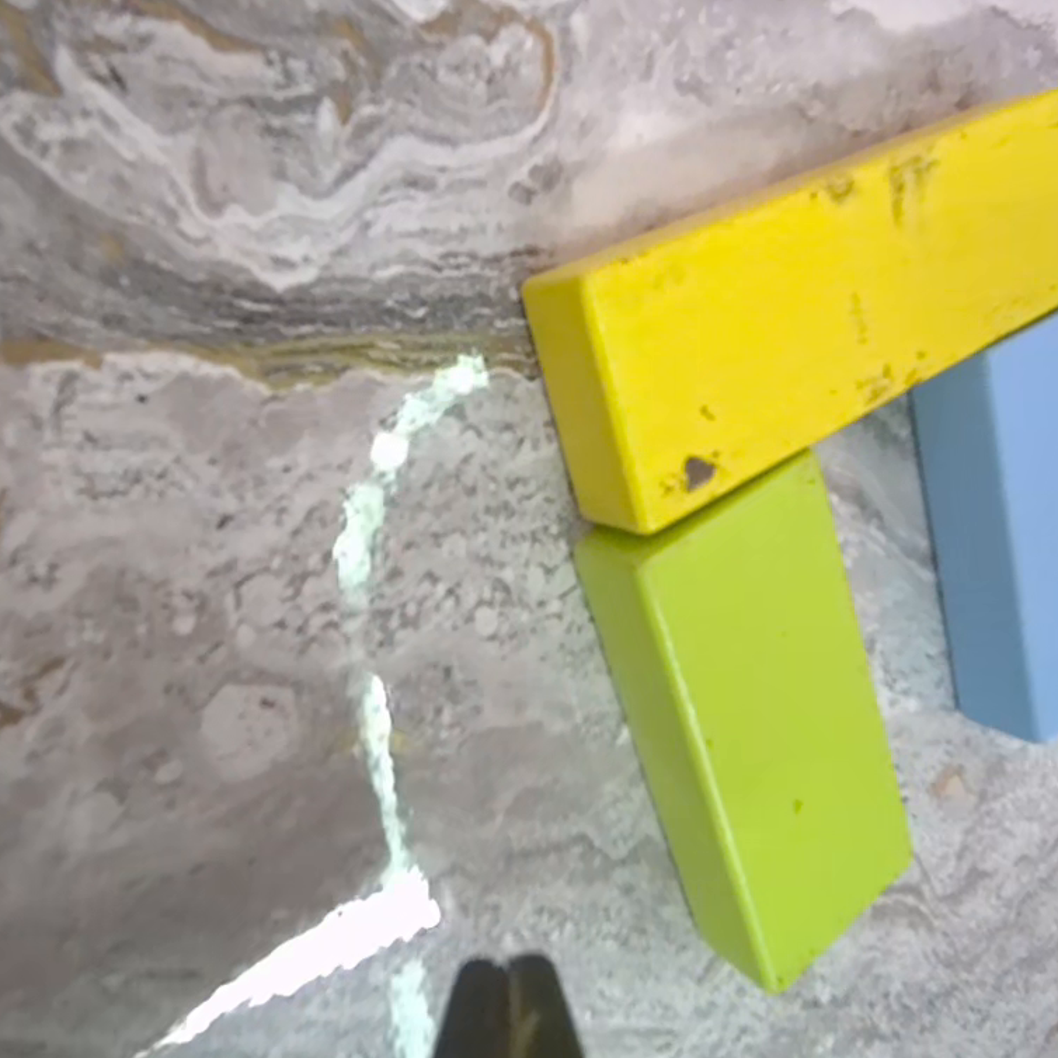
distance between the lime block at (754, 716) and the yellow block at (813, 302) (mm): 48
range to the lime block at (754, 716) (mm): 116
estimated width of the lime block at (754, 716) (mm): 33
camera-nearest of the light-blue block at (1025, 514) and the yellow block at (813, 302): yellow block
